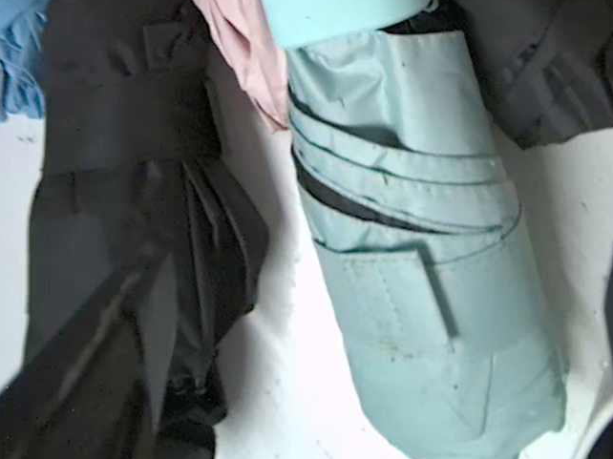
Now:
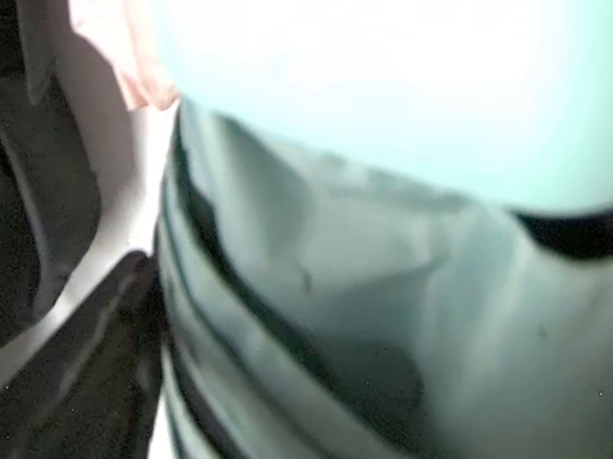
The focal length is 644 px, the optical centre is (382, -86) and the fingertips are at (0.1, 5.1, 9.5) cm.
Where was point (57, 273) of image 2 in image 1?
[253, 267]
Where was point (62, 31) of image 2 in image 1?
[233, 122]
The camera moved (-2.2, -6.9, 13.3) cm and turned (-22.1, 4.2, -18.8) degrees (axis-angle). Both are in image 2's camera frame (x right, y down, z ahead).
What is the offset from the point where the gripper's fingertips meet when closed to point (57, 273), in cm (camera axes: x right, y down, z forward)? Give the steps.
Same point in image 1: (253, 267)
Lens distortion: small
Corrected for the turn = (253, 267) rotated by (22.1, -4.2, 18.8) degrees = (160, -63)
Parallax in y = -63 - 273 = -336 px
Pixels from centre = -63 - (-86) = 23 px
Depth = (focal length * move down - pixels from centre * move ahead) / parallax = (644 * (-6.9) - 23 * 13.3) / (-336) = (-4443.6 - 305.9) / (-336) = -4749.5 / (-336) = 14.1 cm
Right of the camera ≈ -7.2 cm
Down from the camera ≈ 7.4 cm
Offset = (right, down, depth) - fingertips = (-7.2, 7.4, 14.1) - (0.1, 5.1, 9.5) = (-7.3, 2.3, 4.6) cm
Between the fingers? no
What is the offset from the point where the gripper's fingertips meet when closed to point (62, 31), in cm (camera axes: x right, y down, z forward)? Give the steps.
Same point in image 1: (233, 122)
Lens distortion: small, but non-square pixels can throw off triangulation
Depth ≈ 15.0 cm
Right of the camera ≈ -7.5 cm
Down from the camera ≈ 2.5 cm
Offset = (right, down, depth) - fingertips = (-7.5, 2.5, 15.0) - (0.1, 5.1, 9.5) = (-7.6, -2.6, 5.5) cm
Between the fingers? no
